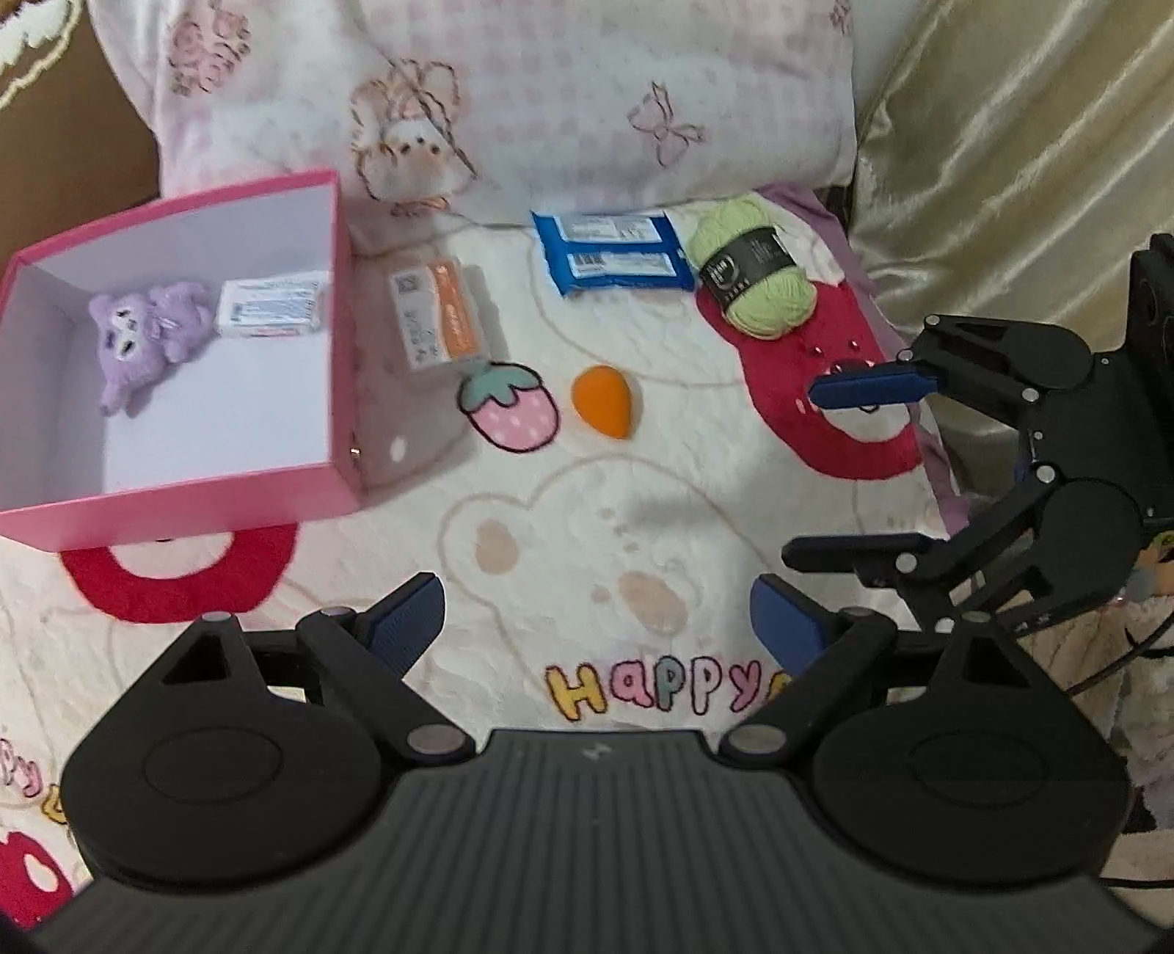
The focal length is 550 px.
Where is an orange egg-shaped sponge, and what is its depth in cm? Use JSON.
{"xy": [601, 395], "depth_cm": 36.6}
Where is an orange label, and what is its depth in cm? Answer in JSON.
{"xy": [458, 336], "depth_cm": 35.9}
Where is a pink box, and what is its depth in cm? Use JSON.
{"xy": [242, 442], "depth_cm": 32.4}
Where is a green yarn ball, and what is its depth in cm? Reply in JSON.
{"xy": [780, 303], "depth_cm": 39.4}
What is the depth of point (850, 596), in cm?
38.2
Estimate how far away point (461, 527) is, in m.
0.345
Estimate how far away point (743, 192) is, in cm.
48.5
